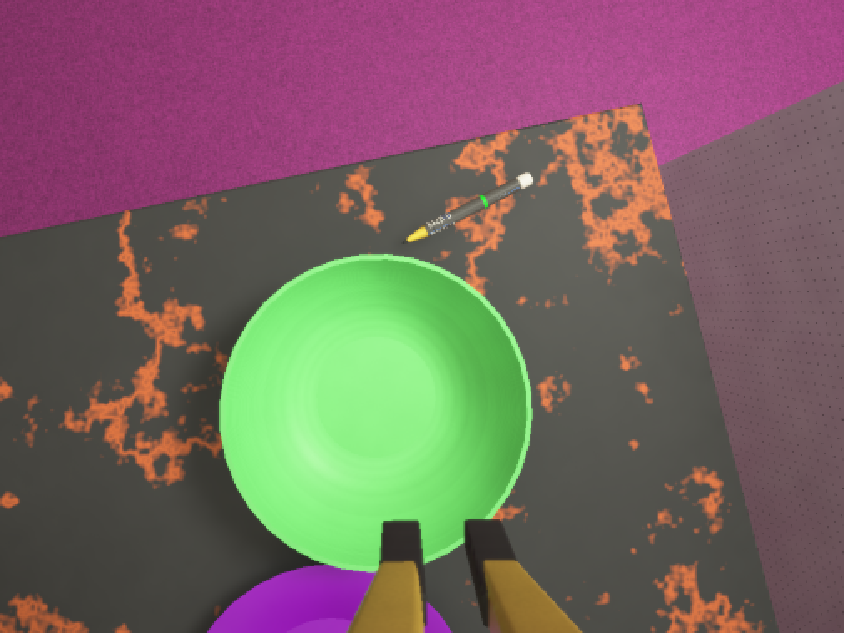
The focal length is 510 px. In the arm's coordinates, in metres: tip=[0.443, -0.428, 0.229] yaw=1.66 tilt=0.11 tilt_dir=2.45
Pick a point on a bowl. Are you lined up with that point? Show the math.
Bowl: at (375, 408)
Going straight down, the gripper lands at: (391, 393)
Error right in the image ≈ -0.011 m
Error up in the image ≈ -0.010 m
Image right, in the arm's axes = (cos(yaw), sin(yaw)) = (cos(1.66), sin(1.66)) = (-0.089, 0.996)
Image up, in the arm's axes = (-sin(yaw), cos(yaw)) = (-0.996, -0.089)
Move = error right · image right + error up · image up = -0.011 · (-0.089, 0.996) + (-0.010) · (-0.996, -0.089) = (0.011, -0.010) m
New position = tip + move = (0.443, -0.428) + (0.011, -0.010) = (0.454, -0.438) m
Length of the move = √(0.011² + (-0.010)²) = 0.015 m
Lined up (within 0.02 m)? 0.015 < 0.02, so yes
